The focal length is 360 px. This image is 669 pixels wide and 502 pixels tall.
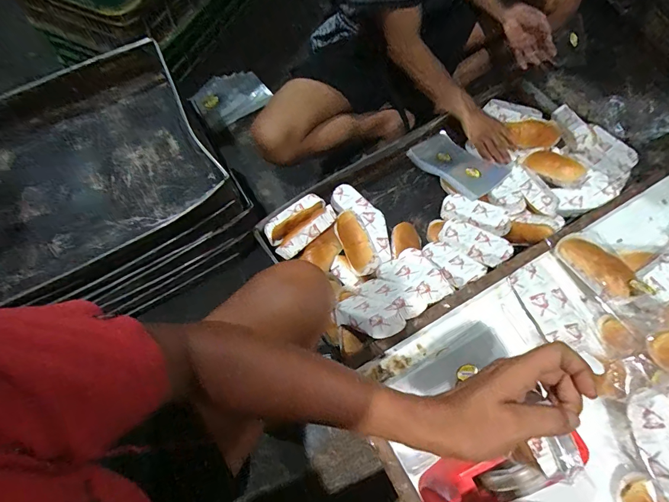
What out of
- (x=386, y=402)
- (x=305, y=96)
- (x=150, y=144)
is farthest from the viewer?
(x=305, y=96)

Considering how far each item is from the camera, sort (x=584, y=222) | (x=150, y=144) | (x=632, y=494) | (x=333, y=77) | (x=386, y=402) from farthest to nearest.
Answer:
(x=333, y=77), (x=150, y=144), (x=584, y=222), (x=632, y=494), (x=386, y=402)

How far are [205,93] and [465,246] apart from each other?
39.02 inches

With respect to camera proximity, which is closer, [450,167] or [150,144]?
[150,144]

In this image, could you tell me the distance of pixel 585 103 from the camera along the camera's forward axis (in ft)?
4.311

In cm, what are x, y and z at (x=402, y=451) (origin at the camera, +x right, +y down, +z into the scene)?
(9.7, 28.6, 51.7)

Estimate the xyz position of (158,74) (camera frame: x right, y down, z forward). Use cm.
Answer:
(-42.8, -42.9, 88.3)

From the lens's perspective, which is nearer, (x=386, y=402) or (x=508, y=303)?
(x=386, y=402)

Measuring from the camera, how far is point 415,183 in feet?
2.933

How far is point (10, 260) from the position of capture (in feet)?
2.333

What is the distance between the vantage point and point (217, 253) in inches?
34.31

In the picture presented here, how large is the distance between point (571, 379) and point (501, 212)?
21.13 inches

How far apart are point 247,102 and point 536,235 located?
3.201 ft

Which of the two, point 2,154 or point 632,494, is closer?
point 632,494

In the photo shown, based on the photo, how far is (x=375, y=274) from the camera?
72.1 centimetres

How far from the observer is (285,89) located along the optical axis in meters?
0.877

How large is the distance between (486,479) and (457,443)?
0.240m

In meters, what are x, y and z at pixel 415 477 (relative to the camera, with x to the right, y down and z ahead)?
(0.113, 0.318, 0.510)

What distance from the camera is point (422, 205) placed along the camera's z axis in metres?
0.868

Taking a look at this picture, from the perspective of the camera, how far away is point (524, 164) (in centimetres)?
85.4

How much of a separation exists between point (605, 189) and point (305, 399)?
0.782 metres

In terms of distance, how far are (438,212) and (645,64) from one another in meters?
1.201

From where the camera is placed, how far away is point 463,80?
105.2 centimetres
